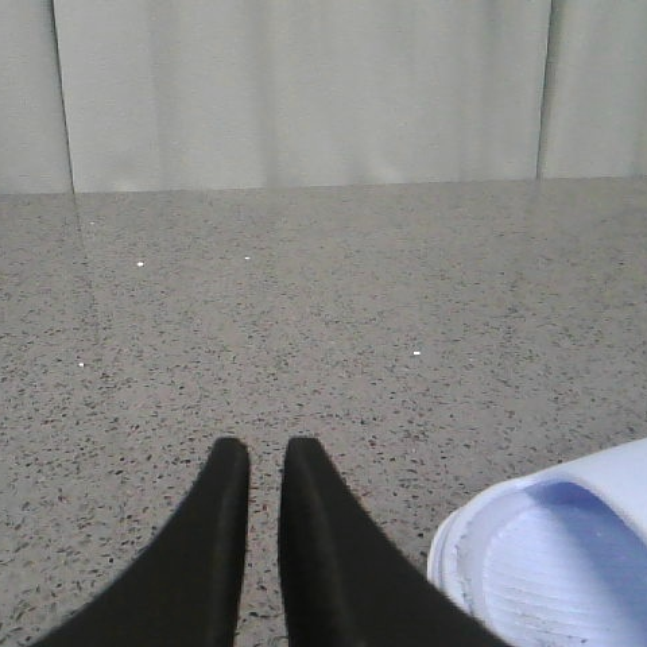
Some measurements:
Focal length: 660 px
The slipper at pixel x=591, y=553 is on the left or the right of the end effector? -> right
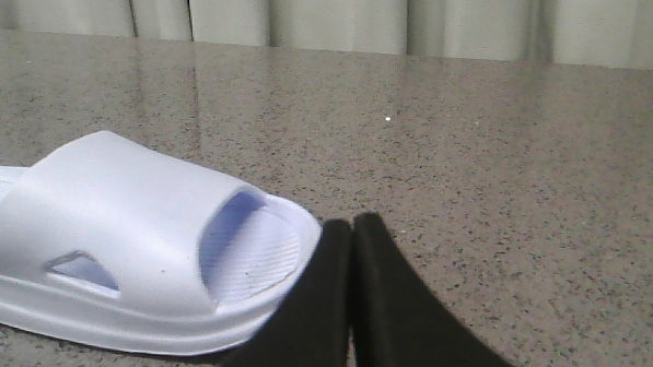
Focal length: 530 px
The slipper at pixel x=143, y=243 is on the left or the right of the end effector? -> left
